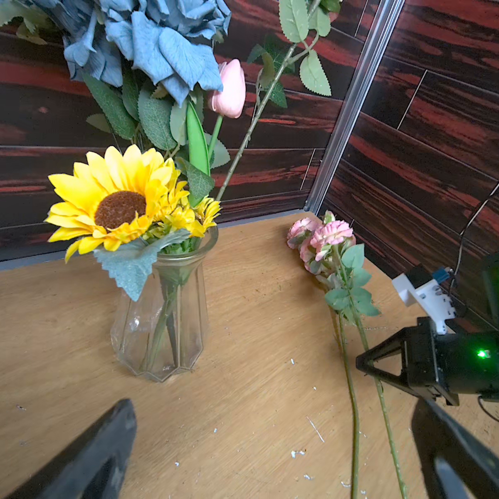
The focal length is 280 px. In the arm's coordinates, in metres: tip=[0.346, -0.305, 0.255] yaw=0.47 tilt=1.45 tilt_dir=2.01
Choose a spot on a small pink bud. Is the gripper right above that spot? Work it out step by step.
Small pink bud: pixel (229, 88)
Where the gripper would land: below the image
Offset right in the image ≈ -0.053 m
Offset up in the image ≈ 0.230 m
Image right, in the arm's axes = (cos(yaw), sin(yaw)) = (cos(0.47), sin(0.47)) = (0.892, 0.453)
Image up, in the arm's axes = (-sin(yaw), cos(yaw)) = (-0.453, 0.892)
Move = offset right × image right + offset up × image up = -0.053 × (0.892, 0.453) + 0.230 × (-0.453, 0.892) = (-0.151, 0.181) m
Goal = tip + move = (0.346, -0.305) + (-0.151, 0.181) = (0.195, -0.124) m
Distance to move = √((-0.151)² + 0.181²) = 0.236 m
Lined up (within 0.02 m)? 0.236 ≥ 0.02, so no
